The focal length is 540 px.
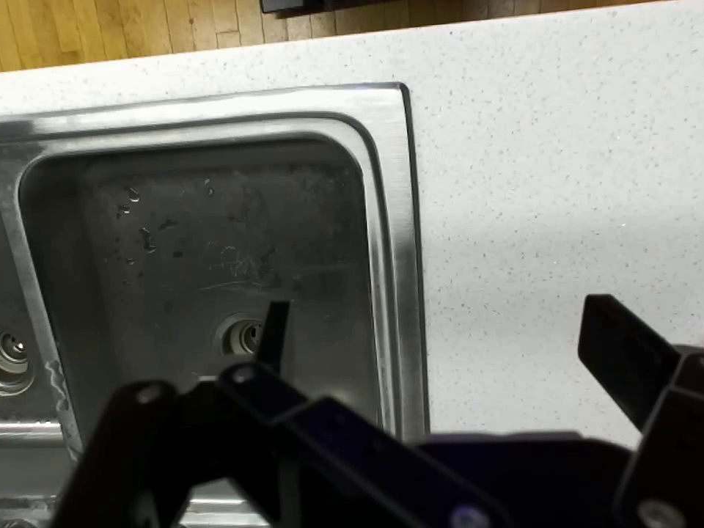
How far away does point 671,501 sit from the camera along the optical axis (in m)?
0.07

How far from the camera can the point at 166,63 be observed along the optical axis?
48.7 centimetres

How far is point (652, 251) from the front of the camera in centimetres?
49.4

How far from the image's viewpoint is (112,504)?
78 millimetres

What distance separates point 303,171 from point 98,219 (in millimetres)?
270

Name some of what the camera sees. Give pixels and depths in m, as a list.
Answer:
- table [537,184]: 0.485 m

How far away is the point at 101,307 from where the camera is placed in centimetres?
68.7

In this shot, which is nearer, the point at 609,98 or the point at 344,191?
the point at 609,98

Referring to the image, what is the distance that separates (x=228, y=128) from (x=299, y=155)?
0.13m

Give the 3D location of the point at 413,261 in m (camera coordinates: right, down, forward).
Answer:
(0.058, -0.003, 0.515)

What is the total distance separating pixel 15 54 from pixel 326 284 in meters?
1.60

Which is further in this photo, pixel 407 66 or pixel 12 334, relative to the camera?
pixel 12 334

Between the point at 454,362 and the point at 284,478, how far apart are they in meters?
0.47

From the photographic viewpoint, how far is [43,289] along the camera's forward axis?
57.4 centimetres

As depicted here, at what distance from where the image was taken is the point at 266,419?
3.81 inches

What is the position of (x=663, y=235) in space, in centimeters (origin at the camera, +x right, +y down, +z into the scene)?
(27.9, -2.6, 48.9)

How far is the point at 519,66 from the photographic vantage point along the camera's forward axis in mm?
456

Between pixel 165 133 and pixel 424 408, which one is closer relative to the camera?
pixel 165 133
